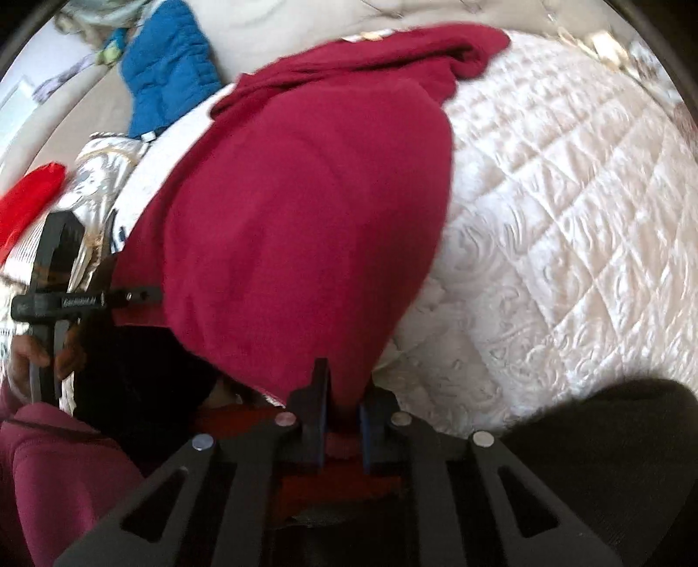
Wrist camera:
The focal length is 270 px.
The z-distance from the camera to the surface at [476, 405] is 10.2 cm.
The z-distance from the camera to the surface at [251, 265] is 14.8 cm.
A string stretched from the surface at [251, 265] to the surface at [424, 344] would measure 10.2 cm.
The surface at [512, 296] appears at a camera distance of 10.1 cm.
